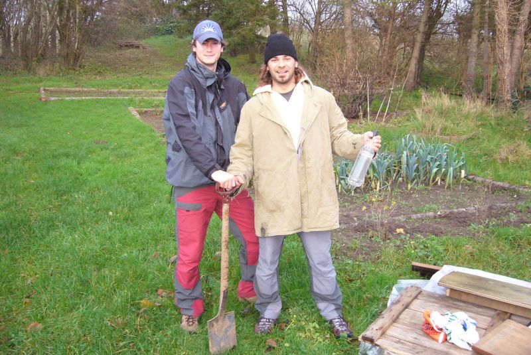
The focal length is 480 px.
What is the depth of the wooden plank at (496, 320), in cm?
273.0
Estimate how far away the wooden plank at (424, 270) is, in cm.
388.3
